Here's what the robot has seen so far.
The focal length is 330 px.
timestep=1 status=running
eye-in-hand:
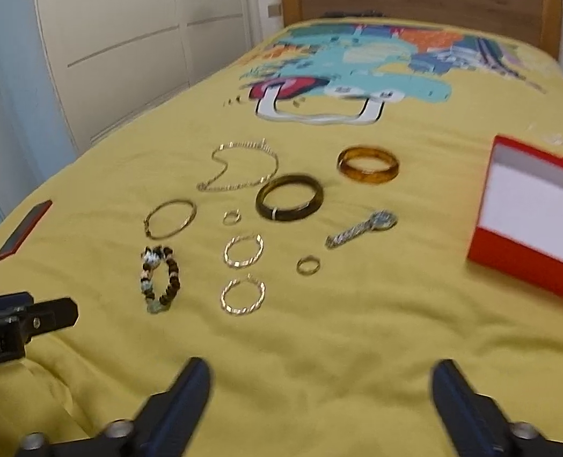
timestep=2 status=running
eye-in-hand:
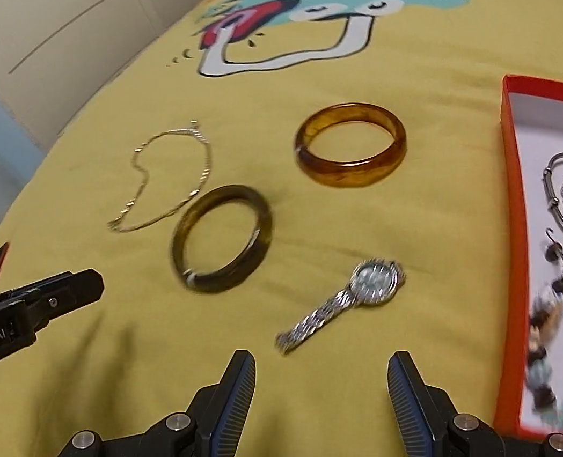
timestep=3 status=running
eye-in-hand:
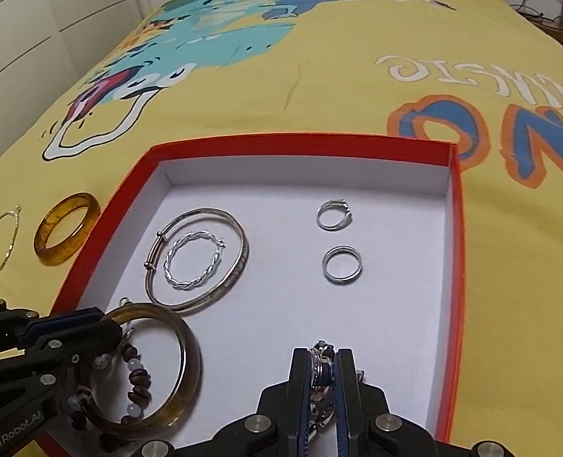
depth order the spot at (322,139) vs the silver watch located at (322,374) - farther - the spot at (322,139)
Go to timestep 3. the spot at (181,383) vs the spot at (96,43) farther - the spot at (96,43)
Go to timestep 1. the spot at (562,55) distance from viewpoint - 114 centimetres
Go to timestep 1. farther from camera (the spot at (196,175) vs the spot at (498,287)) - the spot at (196,175)
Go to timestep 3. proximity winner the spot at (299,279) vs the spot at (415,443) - the spot at (415,443)
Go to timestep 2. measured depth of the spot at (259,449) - 13 centimetres
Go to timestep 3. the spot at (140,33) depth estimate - 98 centimetres
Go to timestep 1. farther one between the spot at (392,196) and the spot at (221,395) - the spot at (392,196)
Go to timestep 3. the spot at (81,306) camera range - 17 centimetres
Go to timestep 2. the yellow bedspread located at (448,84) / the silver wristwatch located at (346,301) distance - 19 centimetres
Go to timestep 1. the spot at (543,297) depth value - 20 centimetres
